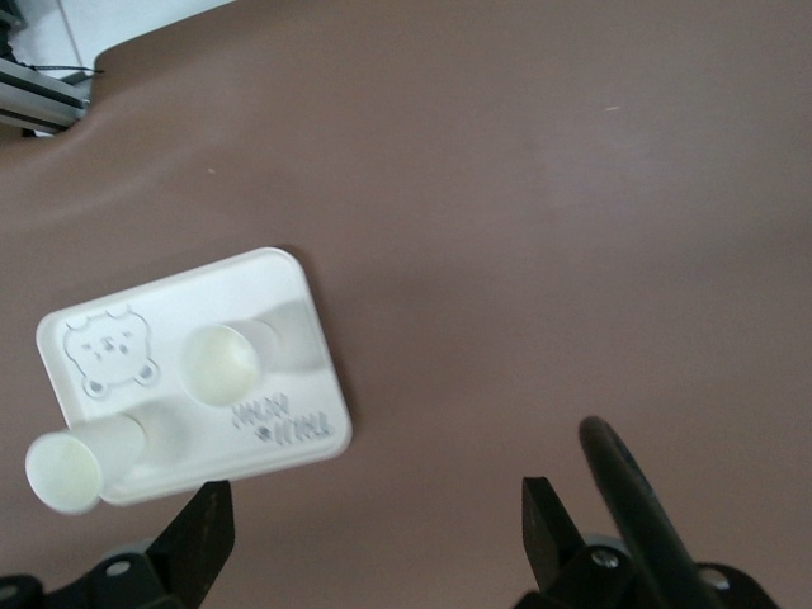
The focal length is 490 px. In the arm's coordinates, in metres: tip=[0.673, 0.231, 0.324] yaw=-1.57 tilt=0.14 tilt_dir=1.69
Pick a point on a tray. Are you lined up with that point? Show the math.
Tray: at (305, 381)
Spot straight below the gripper: (441, 323)
Offset right in the picture ≈ -0.141 m
Offset up in the picture ≈ -0.062 m
Picture right, in the arm's axes = (cos(yaw), sin(yaw)) = (cos(-1.57), sin(-1.57)) = (0.001, -1.000)
Picture up, in the arm's axes = (-sin(yaw), cos(yaw)) = (1.000, 0.001)
Move = offset right * picture right + offset up * picture up = -0.141 * (0.001, -1.000) + (-0.062) * (1.000, 0.001) = (-0.062, 0.141) m
Goal = tip + move = (0.673, 0.231) + (-0.062, 0.141) = (0.611, 0.372) m
Distance to move = sqrt((-0.062)^2 + 0.141^2) = 0.154 m
Lined up (within 0.02 m)? 0.154 >= 0.02, so no
